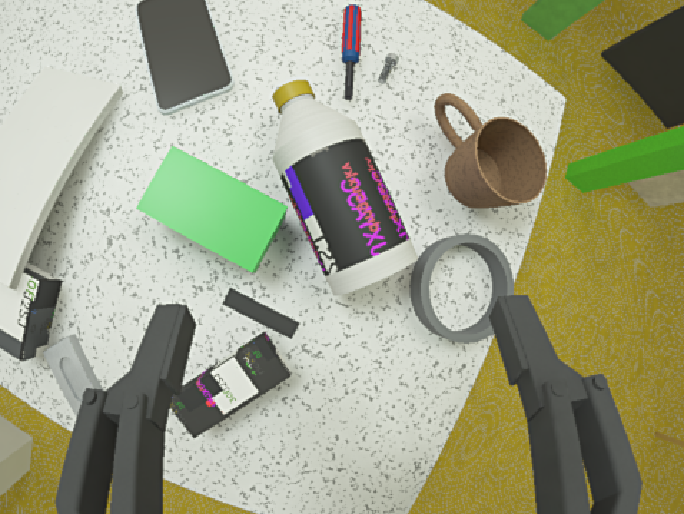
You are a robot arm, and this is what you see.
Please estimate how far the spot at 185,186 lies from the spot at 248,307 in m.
0.102 metres.

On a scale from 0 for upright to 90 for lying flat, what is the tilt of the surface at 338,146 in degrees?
82 deg.

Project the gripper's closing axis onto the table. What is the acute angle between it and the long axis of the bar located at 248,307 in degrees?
29 deg.

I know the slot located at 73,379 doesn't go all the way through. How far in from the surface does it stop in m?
0.004 metres.

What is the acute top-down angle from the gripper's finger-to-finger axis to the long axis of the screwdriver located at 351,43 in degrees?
87 deg.

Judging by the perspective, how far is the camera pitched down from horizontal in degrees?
79 deg.

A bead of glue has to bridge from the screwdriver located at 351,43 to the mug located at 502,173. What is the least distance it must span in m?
0.068 metres.

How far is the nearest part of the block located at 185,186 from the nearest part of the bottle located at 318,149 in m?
0.005 metres.

